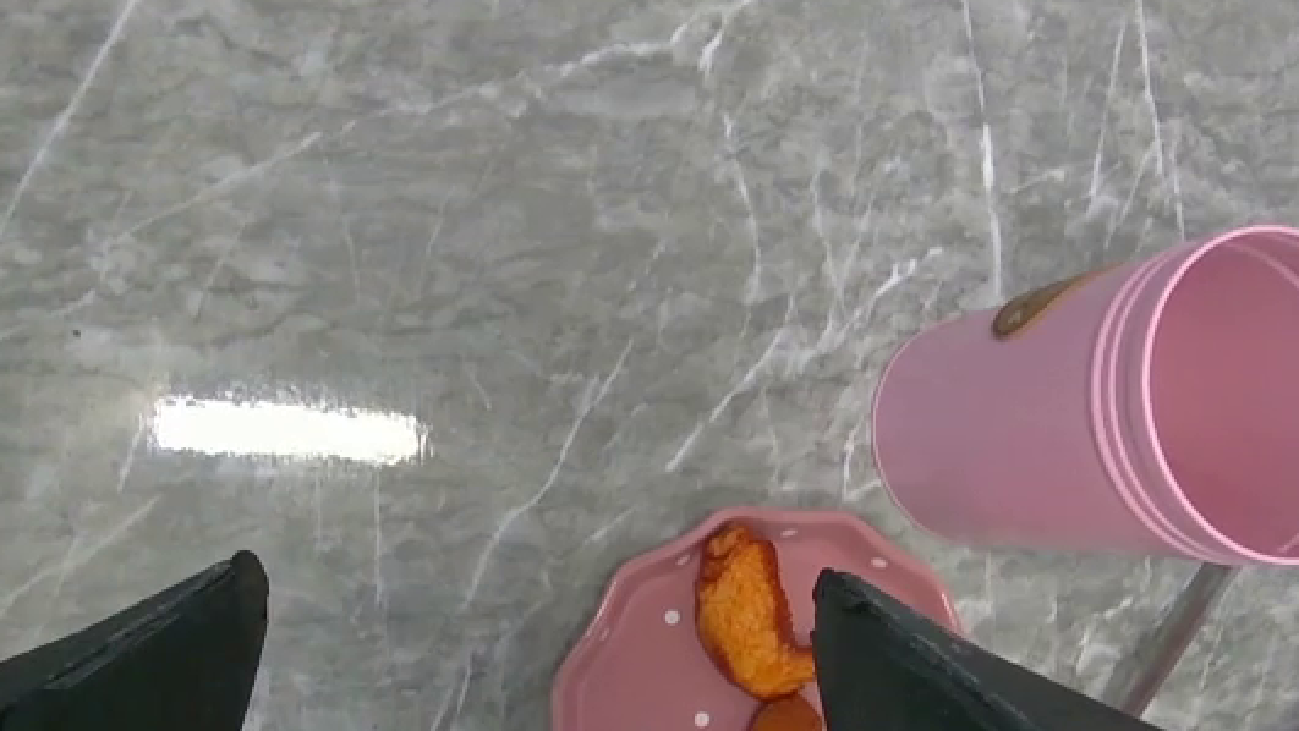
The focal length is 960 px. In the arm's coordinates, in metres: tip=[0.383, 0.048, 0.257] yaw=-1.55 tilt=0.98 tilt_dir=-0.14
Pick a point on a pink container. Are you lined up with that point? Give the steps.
Pink container: pixel (1116, 404)
Going straight down, the gripper lands at: (424, 565)
Offset right in the image ≈ 0.200 m
Offset up in the image ≈ 0.052 m
Image right, in the arm's axes = (cos(yaw), sin(yaw)) = (cos(-1.55), sin(-1.55)) = (0.021, -1.000)
Image up, in the arm's axes = (-sin(yaw), cos(yaw)) = (1.000, 0.021)
Move = offset right × image right + offset up × image up = 0.200 × (0.021, -1.000) + 0.052 × (1.000, 0.021) = (0.056, -0.199) m
Target = tip + move = (0.383, 0.048) + (0.056, -0.199) = (0.439, -0.151) m
Distance to move = √(0.056² + (-0.199)²) = 0.207 m
Lined up (within 0.02 m)? 0.207 ≥ 0.02, so no
